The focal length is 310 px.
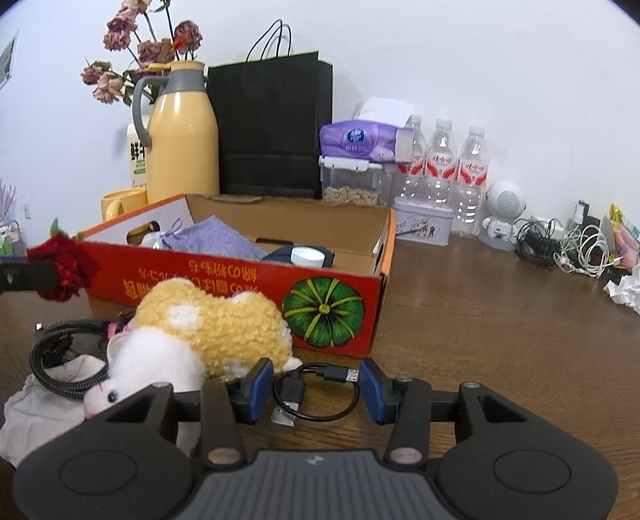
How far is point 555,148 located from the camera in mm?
479

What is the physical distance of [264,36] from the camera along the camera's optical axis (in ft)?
1.847

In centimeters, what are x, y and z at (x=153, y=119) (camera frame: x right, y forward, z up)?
(-27.6, 42.8, 24.5)

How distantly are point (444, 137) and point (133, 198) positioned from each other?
583 mm

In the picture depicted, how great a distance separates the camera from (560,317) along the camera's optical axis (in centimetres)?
29.1

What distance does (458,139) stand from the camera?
0.540 m

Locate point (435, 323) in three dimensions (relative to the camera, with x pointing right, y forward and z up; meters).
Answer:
(0.109, 0.274, -0.059)

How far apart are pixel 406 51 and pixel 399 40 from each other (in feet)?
0.099

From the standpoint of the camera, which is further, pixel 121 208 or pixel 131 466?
pixel 121 208

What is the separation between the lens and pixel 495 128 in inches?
20.11

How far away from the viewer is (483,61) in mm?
466

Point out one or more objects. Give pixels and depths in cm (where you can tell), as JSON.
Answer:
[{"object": "box", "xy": [216, 278], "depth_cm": 22.3}, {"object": "braided black cable", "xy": [66, 366]}, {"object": "purple pouch", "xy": [220, 243], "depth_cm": 32.0}, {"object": "short black USB cable", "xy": [316, 391]}]

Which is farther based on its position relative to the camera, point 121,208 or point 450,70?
point 450,70

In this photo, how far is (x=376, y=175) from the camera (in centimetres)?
48.6

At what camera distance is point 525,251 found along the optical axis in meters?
0.511

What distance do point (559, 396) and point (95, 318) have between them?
0.429 metres

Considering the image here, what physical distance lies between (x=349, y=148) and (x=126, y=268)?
0.378 meters

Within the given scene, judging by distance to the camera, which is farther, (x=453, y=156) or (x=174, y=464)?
(x=453, y=156)
